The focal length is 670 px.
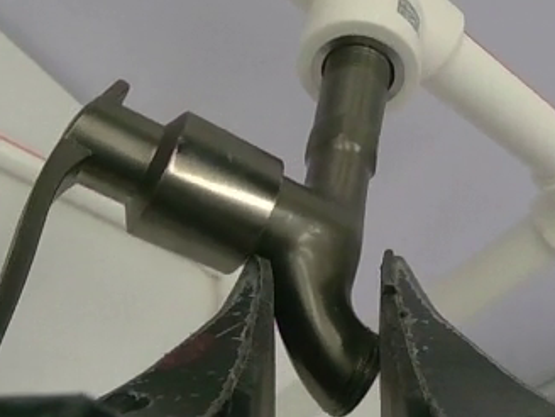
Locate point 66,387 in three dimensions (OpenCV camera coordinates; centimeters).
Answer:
(-14.9, 12.7, 49.5)

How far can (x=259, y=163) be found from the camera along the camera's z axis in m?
0.147

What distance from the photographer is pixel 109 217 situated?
0.597 m

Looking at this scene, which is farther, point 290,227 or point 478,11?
point 478,11

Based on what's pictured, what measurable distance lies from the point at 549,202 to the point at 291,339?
0.208 m

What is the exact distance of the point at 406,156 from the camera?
581mm

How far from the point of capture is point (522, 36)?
0.491 metres

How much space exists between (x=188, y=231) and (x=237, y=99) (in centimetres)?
48.5

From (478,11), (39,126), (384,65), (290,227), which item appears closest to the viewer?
(290,227)

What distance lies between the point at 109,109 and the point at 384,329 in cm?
7.8

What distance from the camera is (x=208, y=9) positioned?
58.0 centimetres

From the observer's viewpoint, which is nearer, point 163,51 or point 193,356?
point 193,356

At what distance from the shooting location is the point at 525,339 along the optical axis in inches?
24.88

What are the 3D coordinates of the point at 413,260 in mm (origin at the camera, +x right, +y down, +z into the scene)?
(132, 50, 633)

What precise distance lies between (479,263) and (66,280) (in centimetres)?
34.7

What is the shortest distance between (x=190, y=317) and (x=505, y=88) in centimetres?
41.3

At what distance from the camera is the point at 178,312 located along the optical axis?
1.932ft

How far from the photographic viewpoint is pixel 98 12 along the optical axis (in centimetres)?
62.1

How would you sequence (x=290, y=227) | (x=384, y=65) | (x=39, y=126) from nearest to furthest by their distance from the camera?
(x=290, y=227), (x=384, y=65), (x=39, y=126)

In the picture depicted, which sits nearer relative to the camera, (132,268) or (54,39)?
(132,268)

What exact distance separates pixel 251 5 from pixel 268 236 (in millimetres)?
459

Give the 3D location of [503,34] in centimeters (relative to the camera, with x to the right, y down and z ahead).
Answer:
(17.6, -13.5, 49.6)

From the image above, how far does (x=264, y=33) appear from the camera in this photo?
57.2 cm
